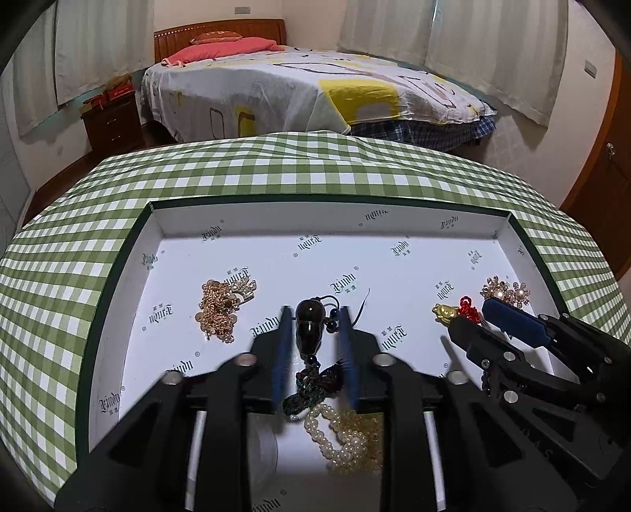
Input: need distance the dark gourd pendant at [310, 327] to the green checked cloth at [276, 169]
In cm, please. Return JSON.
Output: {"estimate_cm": 17.2}
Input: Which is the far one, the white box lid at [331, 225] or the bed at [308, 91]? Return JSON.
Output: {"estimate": "bed"}
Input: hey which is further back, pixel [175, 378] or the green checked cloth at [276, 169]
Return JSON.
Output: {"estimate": "green checked cloth at [276, 169]"}
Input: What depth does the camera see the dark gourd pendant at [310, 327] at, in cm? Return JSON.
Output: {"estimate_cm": 12.7}
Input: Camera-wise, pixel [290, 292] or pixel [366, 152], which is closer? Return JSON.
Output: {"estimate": "pixel [290, 292]"}
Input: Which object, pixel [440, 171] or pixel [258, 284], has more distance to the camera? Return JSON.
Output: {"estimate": "pixel [440, 171]"}
